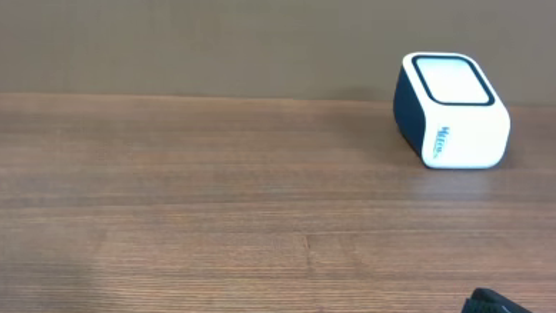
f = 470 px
I'm trying to figure out if the spot at pixel (159, 138) or the spot at pixel (332, 223) is closer to the camera. Which?
The spot at pixel (332, 223) is closest.
Depth to the spot at pixel (121, 50), please.
The camera is 57.8 cm from the spot at pixel (121, 50).
Which is farther out, the spot at pixel (409, 43) or the spot at pixel (34, 13)?
The spot at pixel (409, 43) is the more distant one.
What depth does the camera see the spot at pixel (86, 89) at?
Roughly 59.8 cm.
Can you tell how far the spot at pixel (547, 92) is from the camera?
Roughly 68.3 cm from the viewpoint.
